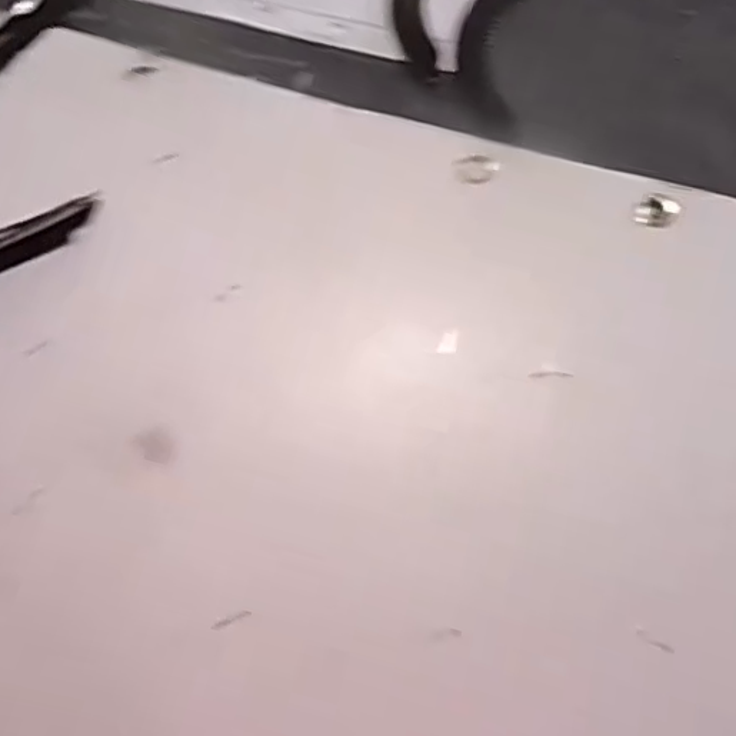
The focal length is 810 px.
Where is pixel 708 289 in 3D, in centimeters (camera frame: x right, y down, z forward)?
(14.2, -3.4, 33.4)

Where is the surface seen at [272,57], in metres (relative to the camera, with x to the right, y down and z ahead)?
(-0.045, -0.147, 0.365)

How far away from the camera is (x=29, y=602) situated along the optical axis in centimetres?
31.3

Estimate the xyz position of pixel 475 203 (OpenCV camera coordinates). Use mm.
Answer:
(48, -75, 354)

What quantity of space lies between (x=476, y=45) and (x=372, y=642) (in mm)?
269

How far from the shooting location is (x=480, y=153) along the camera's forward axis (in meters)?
0.354

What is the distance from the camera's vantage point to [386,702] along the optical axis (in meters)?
0.350

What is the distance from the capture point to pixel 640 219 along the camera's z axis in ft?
1.135

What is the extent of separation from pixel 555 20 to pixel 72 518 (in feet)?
0.998

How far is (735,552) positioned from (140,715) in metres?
0.231

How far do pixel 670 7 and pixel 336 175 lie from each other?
188 mm

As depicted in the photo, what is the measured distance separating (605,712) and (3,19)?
0.392m

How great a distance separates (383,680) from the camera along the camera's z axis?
35.1cm

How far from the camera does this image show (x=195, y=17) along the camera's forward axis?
368 millimetres

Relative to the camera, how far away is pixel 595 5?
371 millimetres

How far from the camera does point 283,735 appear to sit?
1.128 feet

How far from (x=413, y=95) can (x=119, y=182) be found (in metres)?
0.138

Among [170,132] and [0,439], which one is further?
[170,132]

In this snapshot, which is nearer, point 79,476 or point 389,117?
point 79,476

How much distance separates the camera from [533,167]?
1.159 feet

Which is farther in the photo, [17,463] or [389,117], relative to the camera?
[389,117]
